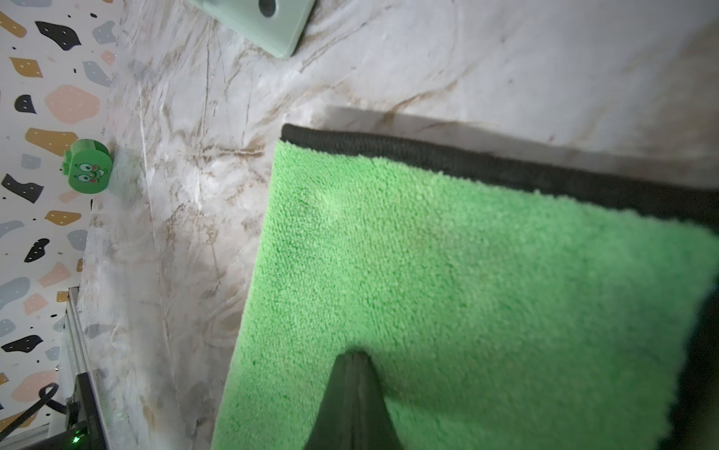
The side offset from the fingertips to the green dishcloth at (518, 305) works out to 4 cm right.
